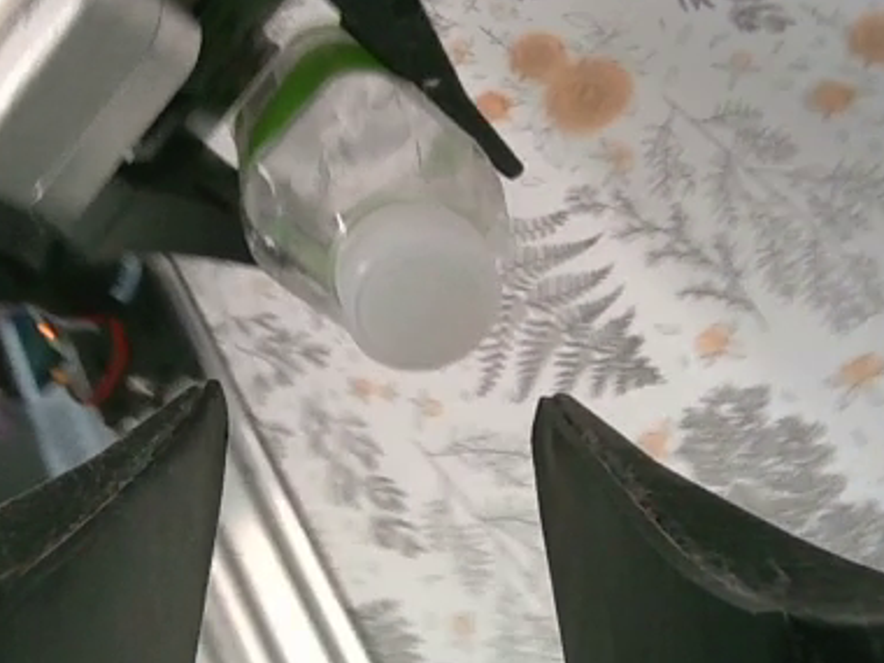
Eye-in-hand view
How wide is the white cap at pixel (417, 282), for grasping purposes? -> 0.032 meters.
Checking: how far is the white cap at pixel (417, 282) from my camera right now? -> 0.178 meters.
